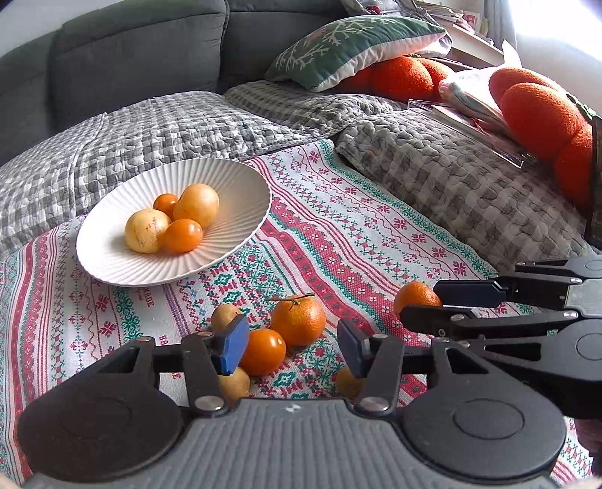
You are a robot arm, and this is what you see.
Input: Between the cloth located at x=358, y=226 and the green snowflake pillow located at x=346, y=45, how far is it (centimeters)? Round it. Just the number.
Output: 41
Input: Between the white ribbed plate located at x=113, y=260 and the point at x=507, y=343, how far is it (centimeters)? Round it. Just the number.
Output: 29
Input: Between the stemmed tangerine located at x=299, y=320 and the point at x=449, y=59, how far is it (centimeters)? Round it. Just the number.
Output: 98
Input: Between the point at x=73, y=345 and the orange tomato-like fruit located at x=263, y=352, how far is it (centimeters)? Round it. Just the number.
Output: 17
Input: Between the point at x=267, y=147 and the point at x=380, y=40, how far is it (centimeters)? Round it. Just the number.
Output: 35
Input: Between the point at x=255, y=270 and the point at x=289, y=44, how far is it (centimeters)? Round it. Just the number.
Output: 85
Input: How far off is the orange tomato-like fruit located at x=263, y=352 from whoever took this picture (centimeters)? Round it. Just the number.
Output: 17
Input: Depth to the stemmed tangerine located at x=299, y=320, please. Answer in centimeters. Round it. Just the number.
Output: 18
